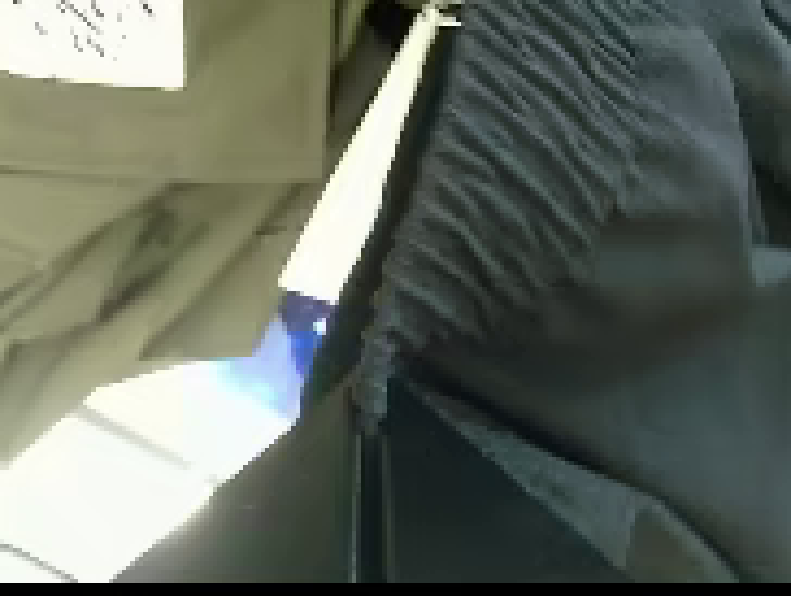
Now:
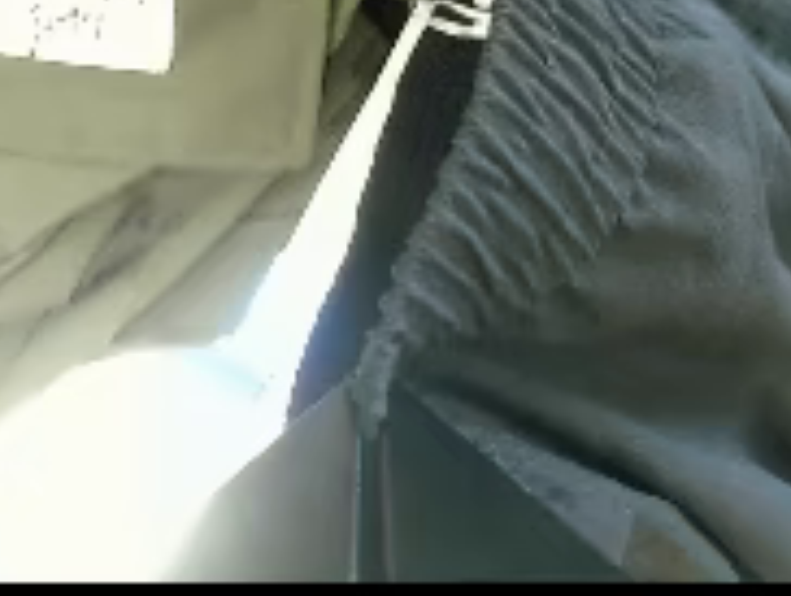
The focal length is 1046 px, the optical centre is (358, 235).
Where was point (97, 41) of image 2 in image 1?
[113, 62]
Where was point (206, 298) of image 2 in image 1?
[231, 311]
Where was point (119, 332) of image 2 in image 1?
[146, 350]
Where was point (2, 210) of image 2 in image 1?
[27, 231]
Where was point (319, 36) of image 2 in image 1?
[325, 47]
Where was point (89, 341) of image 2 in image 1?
[118, 359]
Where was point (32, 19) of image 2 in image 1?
[51, 43]
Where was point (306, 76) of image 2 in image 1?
[315, 85]
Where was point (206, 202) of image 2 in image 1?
[225, 216]
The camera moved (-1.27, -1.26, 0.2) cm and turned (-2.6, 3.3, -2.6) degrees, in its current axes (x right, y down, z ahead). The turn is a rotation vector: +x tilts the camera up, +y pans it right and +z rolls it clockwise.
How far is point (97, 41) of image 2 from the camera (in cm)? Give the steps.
Match in image 1: (113, 62)
Lens distortion: small
Without the rotation = (113, 62) rotated by (2.6, -3.3, 2.6) degrees = (55, -3)
Parallax in y = -3 − 41 = -44 px
Pixels from centre = -3 − 235 = -238 px
Depth = (focal length × move down − pixels from centre × move ahead) / parallax = (1046 × (-1.26) − (-238) × 0.2) / (-44) = (-1317.96 − (-47.6)) / (-44) = -1270.36 / (-44) = 28.9 cm
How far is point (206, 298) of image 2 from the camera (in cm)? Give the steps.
Match in image 1: (231, 311)
Lens distortion: small
Without the rotation = (231, 311) rotated by (2.6, -3.3, 2.6) degrees = (167, 257)
Parallax in y = 257 − 298 = -41 px
Pixels from centre = 257 − 235 = 22 px
Depth = (focal length × move down − pixels from centre × move ahead) / parallax = (1046 × (-1.26) − 22 × 0.2) / (-41) = (-1317.96 − 4.4) / (-41) = -1322.36 / (-41) = 32.3 cm
